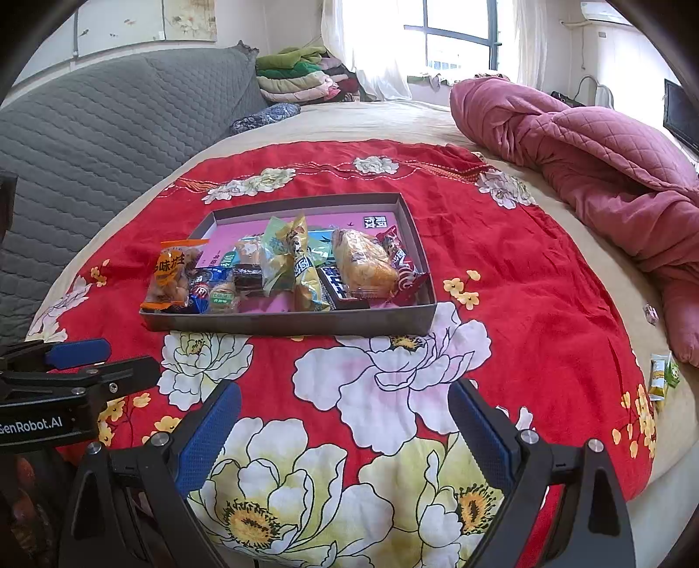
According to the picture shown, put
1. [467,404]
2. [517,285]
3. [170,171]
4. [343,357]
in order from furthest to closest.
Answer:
[170,171]
[517,285]
[343,357]
[467,404]

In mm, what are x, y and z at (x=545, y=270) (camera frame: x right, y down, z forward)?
(259, -45, 276)

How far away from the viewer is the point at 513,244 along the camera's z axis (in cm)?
31.1

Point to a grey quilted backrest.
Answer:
(109,127)

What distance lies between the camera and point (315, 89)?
1.39 meters

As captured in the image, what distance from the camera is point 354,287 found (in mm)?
236

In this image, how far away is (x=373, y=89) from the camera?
6.301 feet

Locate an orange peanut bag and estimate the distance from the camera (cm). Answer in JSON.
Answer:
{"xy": [171, 273], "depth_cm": 22.9}

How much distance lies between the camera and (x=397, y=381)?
7.86 inches

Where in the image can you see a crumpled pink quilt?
(590,162)

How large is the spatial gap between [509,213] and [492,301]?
24.0cm

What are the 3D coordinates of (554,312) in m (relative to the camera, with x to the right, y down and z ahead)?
(0.225, 0.007, 0.226)

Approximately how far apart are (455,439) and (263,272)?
8.75 inches

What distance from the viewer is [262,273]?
0.25 meters

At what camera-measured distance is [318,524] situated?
0.13 metres

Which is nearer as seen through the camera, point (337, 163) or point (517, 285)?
point (517, 285)

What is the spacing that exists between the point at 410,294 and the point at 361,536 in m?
0.20

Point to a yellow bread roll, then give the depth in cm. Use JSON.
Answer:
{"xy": [363, 262], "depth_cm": 23.0}

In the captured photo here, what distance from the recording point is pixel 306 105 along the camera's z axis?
146.8 centimetres

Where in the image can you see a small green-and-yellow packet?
[660,376]

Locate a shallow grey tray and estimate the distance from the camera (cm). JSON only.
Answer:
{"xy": [288, 326], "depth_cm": 22.6}

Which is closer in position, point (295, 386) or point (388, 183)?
point (295, 386)

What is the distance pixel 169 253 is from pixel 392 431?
271 mm
